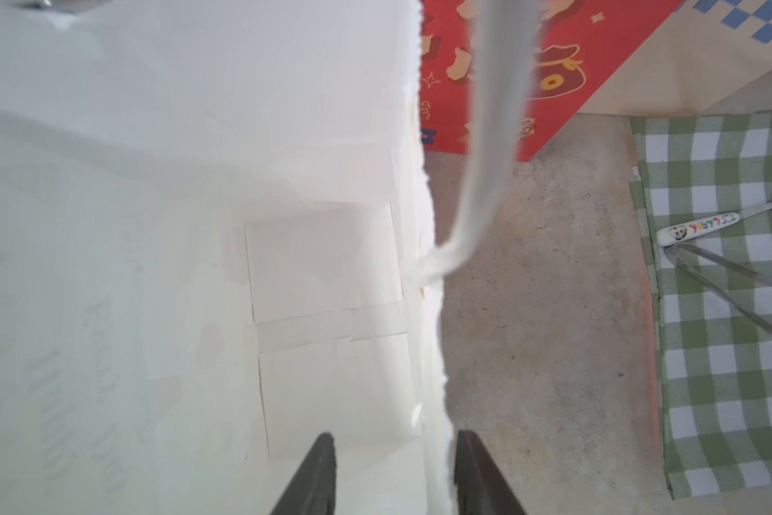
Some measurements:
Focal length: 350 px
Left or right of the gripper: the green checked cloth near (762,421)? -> Hmm, right.
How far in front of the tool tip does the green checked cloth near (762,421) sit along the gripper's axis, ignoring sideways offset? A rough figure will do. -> 6 in along the approach axis.
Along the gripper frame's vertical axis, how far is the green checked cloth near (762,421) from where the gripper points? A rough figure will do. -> Move 7 in down.
